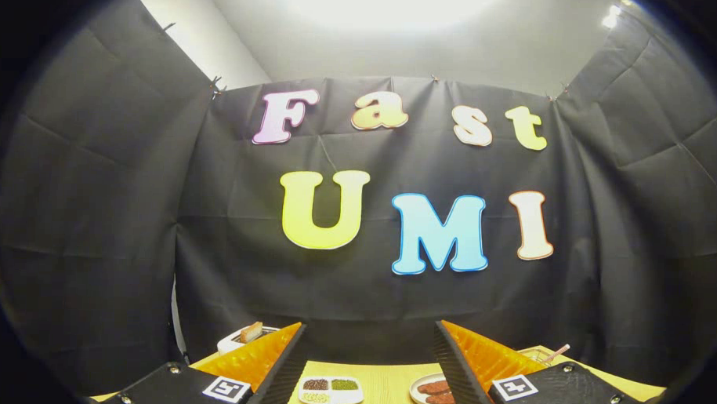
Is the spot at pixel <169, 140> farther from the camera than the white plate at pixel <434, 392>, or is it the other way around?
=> the spot at pixel <169, 140>
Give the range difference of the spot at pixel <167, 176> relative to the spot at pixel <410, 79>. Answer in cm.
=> about -29.7 cm
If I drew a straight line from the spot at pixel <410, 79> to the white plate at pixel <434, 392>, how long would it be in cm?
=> about 137.9 cm
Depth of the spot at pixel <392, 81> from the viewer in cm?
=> about 110.1 cm
